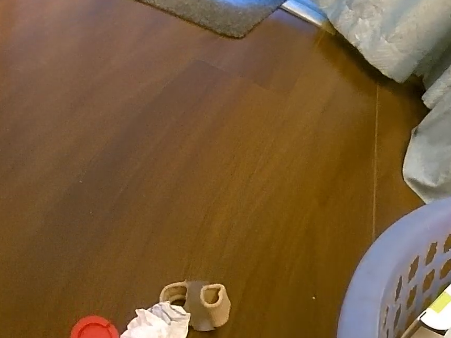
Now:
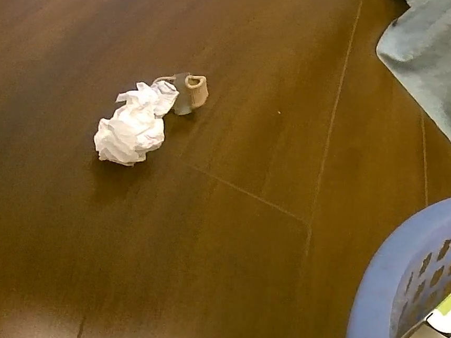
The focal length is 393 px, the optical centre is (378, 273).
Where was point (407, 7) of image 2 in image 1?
[426, 109]
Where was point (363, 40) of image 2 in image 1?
[388, 164]
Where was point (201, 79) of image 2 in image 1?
[219, 292]
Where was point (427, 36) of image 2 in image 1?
out of view
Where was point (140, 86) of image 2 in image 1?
[146, 315]
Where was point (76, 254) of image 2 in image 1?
out of view
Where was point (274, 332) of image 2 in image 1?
out of view
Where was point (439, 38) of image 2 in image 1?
out of view
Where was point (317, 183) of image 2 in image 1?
out of view
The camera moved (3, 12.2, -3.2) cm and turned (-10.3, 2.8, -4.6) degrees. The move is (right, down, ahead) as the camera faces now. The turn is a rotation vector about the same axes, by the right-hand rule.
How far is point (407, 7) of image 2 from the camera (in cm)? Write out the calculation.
In image 1: (426, 109)
Lens distortion: too large to triangulate
Depth by eye ≈ 73.8 cm
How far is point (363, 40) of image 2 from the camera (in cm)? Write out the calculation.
In image 1: (388, 164)
Lens distortion: too large to triangulate
Depth by eye ≈ 54.8 cm
